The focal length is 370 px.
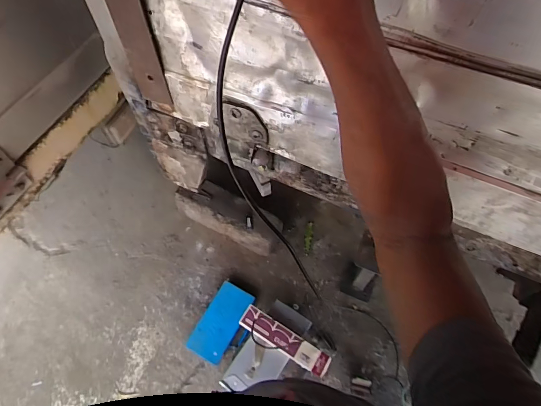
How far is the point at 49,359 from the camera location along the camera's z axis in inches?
58.46

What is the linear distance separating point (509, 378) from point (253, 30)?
37.9 centimetres

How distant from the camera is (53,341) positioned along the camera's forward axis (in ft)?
4.937

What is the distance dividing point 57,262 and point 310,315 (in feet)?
3.712

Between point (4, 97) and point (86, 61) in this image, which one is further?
point (86, 61)

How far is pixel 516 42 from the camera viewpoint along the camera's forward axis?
0.289m

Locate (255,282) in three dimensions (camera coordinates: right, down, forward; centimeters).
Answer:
(-6.6, 34.6, 159.9)

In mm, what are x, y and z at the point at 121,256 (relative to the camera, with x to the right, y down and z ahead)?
(-663, 238, 1631)

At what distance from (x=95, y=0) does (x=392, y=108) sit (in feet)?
1.265

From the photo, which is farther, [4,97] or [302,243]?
[302,243]

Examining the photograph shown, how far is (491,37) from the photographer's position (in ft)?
0.971

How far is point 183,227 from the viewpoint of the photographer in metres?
1.722

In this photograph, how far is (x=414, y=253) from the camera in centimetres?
31.7

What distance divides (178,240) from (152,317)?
0.350 m

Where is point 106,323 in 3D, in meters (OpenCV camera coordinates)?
(-0.679, 0.500, 1.516)

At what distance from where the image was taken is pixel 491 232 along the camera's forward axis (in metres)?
0.461

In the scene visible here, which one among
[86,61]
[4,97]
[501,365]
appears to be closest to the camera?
[501,365]

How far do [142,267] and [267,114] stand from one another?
133.0 centimetres

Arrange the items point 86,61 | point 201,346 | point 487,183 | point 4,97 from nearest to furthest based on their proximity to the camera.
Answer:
point 487,183 → point 4,97 → point 86,61 → point 201,346

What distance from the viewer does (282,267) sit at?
1.618 m

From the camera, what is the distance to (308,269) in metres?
1.688

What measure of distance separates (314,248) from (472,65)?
1503 mm
